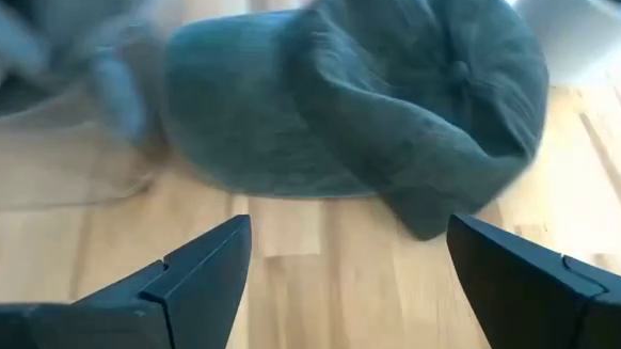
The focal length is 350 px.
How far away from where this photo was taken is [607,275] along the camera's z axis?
0.216 feet

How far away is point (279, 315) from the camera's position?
7.55 inches

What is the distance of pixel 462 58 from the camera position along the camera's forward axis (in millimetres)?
226

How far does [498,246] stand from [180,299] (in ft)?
0.230

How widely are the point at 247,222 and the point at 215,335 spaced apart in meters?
0.031

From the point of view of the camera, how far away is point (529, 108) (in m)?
0.190

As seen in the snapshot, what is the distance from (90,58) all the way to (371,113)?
0.130m

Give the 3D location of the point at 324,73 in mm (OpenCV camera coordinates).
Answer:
(8, -58, 196)

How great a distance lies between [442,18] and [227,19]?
153 millimetres

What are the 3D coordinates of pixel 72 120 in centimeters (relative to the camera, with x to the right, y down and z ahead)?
(-15.7, -3.6, 23.1)

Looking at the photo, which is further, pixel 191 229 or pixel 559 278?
pixel 191 229

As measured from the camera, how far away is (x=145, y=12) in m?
0.142

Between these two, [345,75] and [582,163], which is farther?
[582,163]

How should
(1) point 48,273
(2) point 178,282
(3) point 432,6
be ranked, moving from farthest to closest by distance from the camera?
1. (3) point 432,6
2. (1) point 48,273
3. (2) point 178,282

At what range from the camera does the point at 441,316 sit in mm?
198

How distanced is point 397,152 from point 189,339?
144 millimetres

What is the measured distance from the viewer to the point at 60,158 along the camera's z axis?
0.220 m

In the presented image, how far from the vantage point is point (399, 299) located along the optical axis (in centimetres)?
20.0

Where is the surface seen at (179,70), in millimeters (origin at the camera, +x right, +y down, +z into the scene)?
(-80, -64, 213)

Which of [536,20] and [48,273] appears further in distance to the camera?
[536,20]

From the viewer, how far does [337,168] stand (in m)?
0.207

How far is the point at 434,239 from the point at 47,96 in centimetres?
21.8

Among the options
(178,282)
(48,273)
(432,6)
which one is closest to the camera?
(178,282)
